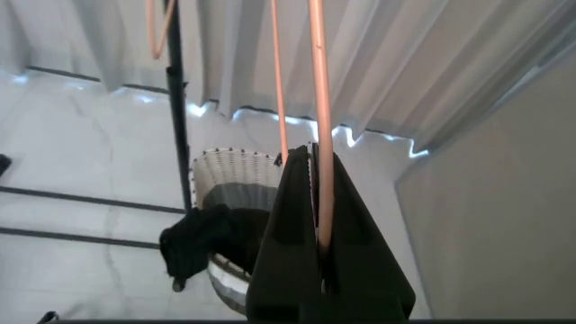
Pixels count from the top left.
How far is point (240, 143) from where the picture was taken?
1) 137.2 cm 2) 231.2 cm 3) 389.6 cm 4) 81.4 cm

1) 137.2 cm

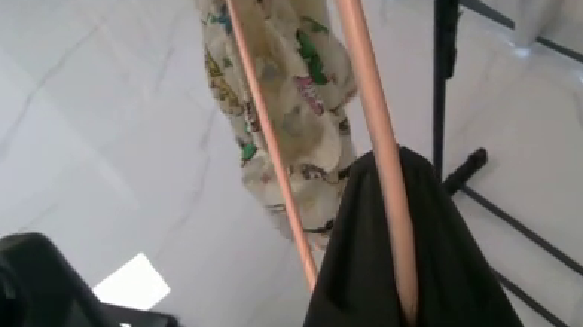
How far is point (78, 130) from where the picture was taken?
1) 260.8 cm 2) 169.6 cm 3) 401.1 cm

2) 169.6 cm

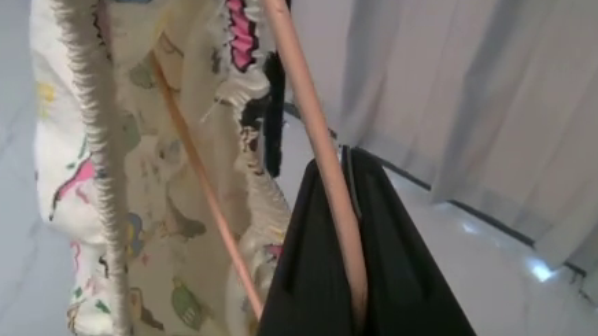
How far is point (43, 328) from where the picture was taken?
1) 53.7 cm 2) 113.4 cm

2) 113.4 cm

